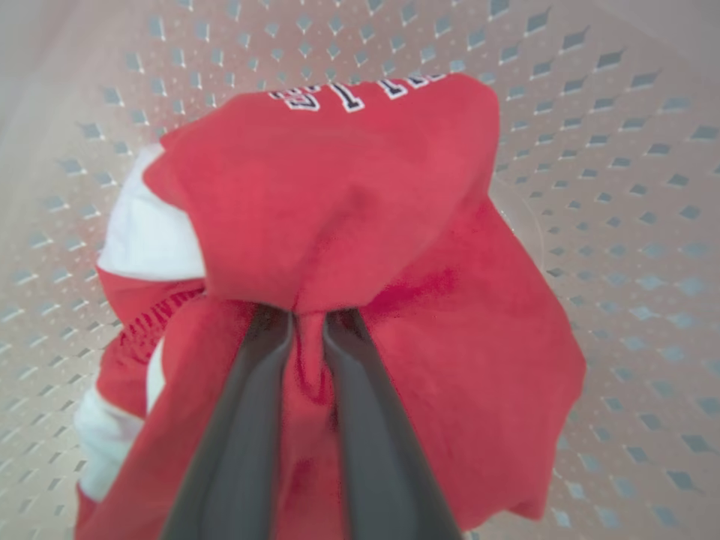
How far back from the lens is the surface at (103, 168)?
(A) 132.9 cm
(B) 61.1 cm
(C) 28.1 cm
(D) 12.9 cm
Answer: (D) 12.9 cm
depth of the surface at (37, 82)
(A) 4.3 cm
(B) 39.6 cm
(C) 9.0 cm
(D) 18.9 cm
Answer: (C) 9.0 cm
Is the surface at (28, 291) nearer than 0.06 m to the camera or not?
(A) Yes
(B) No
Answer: (B) No
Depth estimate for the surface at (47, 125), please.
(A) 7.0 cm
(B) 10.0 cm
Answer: (B) 10.0 cm
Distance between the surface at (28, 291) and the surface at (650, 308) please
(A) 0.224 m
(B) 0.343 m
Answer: (A) 0.224 m
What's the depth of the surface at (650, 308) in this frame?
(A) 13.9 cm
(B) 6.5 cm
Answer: (A) 13.9 cm
